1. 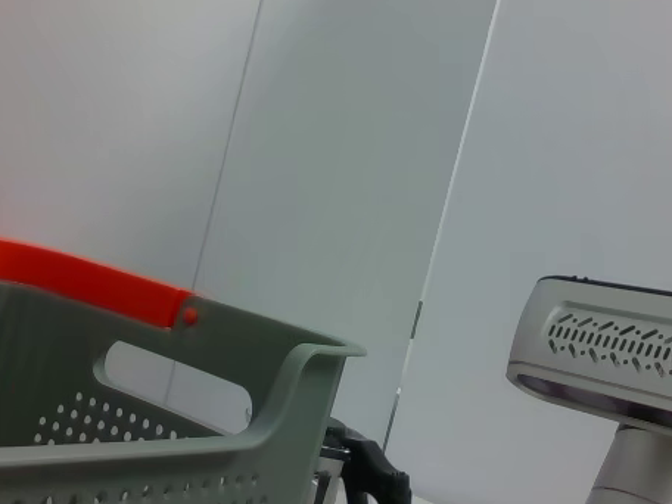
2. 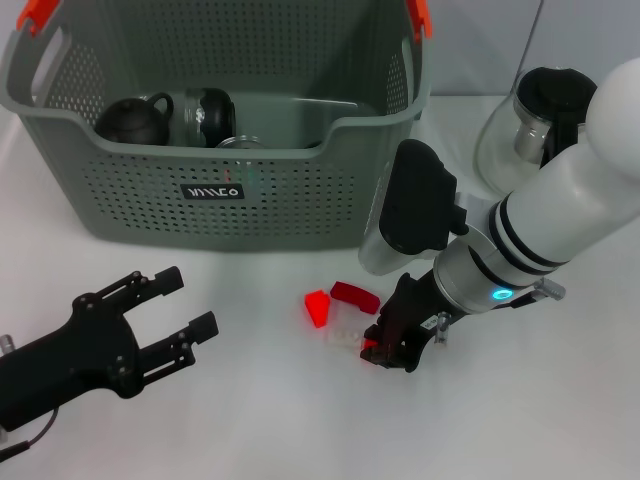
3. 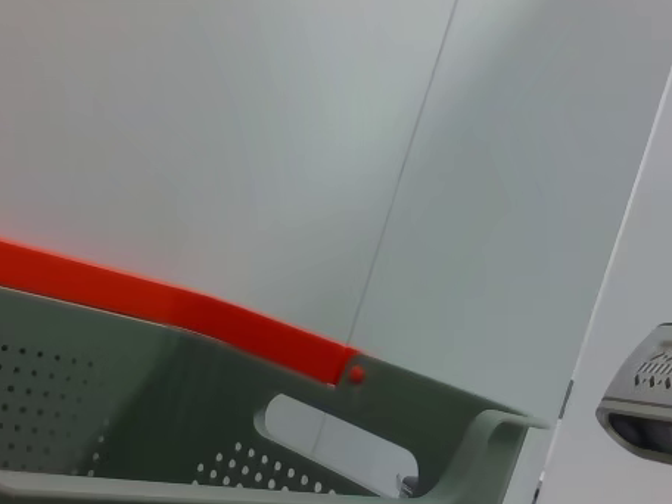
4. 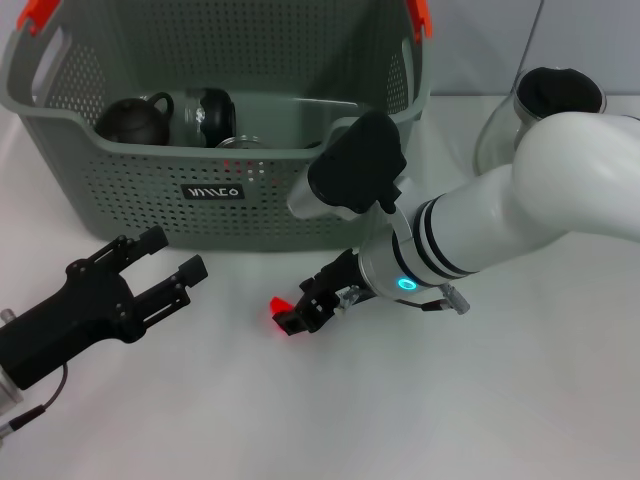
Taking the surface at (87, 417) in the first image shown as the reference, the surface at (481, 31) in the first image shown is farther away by 47.0 cm.
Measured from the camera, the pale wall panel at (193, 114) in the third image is 52.4 cm away.
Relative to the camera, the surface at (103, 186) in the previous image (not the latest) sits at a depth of 49.1 cm.
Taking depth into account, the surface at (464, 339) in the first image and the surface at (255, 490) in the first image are 64.1 cm apart.
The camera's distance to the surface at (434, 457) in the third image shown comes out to 41.9 cm.
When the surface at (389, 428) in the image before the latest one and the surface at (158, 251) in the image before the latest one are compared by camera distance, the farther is the surface at (158, 251) in the image before the latest one.
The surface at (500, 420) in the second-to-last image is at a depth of 33.1 cm.
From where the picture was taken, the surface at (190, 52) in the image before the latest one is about 51.2 cm away.
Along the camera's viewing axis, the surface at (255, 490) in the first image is 34.1 cm out.
